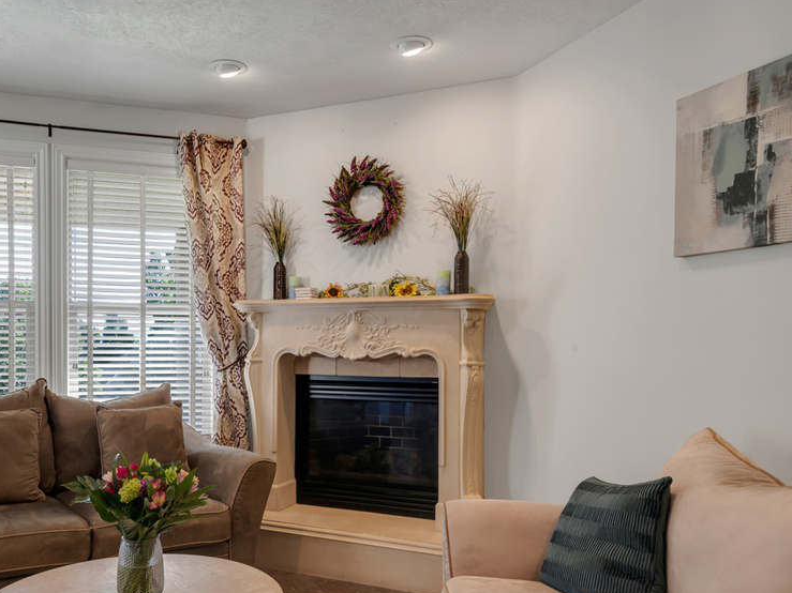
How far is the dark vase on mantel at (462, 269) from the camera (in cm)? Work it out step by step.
Edge pixels: (461, 250), (461, 294)
True size ~ 24.1 cm
Size in pixels = 294 - 250 = 44 px
Focal length ~ 640 px
Depth = focal length * true size / size in pixels = 640 * 24.1 / 44 = 350.5 cm
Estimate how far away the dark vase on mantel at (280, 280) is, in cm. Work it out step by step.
Edge pixels: (280, 261), (280, 299)
True size ~ 24.3 cm
Size in pixels = 299 - 261 = 38 px
Depth = focal length * true size / size in pixels = 640 * 24.3 / 38 = 409.3 cm
